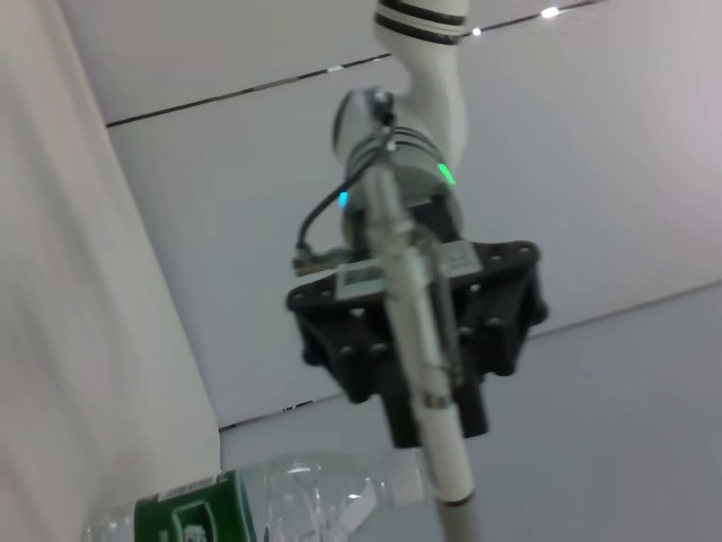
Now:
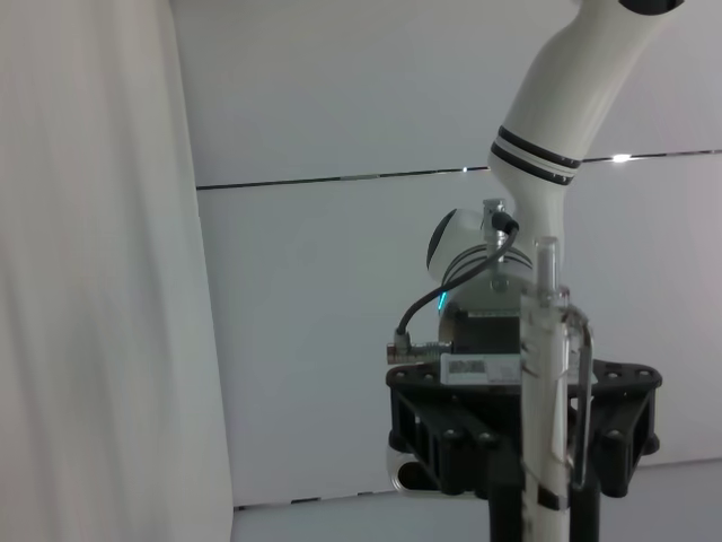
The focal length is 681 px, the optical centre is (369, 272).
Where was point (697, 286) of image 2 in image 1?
[625, 131]
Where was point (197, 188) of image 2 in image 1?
[108, 125]
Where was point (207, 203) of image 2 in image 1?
[122, 139]
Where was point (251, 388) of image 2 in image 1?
[212, 315]
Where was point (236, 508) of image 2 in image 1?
[224, 428]
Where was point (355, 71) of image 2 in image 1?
out of view
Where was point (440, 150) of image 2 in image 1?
[350, 39]
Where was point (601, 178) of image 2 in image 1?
[516, 39]
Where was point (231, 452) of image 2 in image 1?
[207, 378]
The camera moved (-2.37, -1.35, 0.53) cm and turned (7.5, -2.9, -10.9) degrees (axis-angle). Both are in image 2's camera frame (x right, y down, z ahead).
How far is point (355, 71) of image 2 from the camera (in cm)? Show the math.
In image 1: out of view, so can't triangulate
Depth ≈ 74.6 cm
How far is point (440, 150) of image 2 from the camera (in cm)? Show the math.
In image 1: (350, 39)
Lens distortion: small
With the camera's turn undone = (350, 39) rotated by (-7.5, 2.9, 10.9) degrees = (419, 138)
Shift in x = 419 - 440 = -21 px
Pixels from centre = 419 - 369 = 50 px
Depth = (focal length * move right - pixels from centre * move ahead) / shift = (681 * (-2.37) - 50 * 0.53) / (-21) = (-1613.97 - 26.5) / (-21) = -1640.47 / (-21) = 78.1 cm
